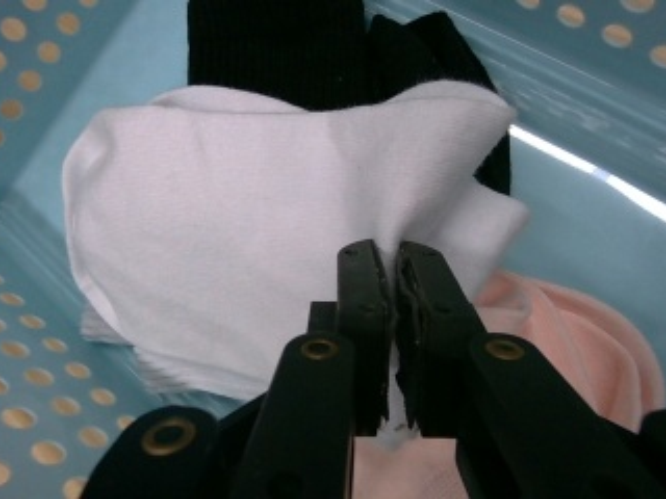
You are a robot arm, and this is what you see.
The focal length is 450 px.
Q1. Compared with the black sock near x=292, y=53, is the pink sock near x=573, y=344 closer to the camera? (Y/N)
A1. Y

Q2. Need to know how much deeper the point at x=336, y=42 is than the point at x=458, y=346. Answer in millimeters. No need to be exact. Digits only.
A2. 85

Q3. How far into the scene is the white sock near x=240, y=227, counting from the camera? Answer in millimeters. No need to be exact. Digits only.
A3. 120

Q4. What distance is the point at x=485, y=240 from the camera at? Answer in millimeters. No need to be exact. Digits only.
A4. 97

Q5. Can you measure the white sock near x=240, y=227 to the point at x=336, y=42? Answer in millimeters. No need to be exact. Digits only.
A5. 82

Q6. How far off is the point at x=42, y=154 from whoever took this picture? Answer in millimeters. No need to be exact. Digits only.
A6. 217

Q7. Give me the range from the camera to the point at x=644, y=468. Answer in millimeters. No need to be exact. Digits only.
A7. 47

